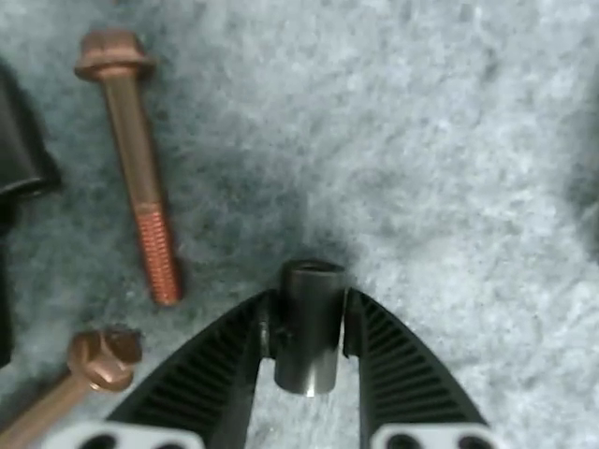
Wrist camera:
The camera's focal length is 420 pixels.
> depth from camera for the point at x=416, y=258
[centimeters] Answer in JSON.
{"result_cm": 12.2}
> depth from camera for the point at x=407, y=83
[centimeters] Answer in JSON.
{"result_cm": 12.0}
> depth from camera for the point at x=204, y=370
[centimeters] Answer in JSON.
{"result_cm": 9.1}
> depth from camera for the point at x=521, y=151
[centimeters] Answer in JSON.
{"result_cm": 12.1}
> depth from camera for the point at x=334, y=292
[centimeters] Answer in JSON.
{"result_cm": 10.8}
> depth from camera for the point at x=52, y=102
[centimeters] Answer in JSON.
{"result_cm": 11.9}
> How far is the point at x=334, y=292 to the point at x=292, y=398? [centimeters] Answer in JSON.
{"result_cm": 4.0}
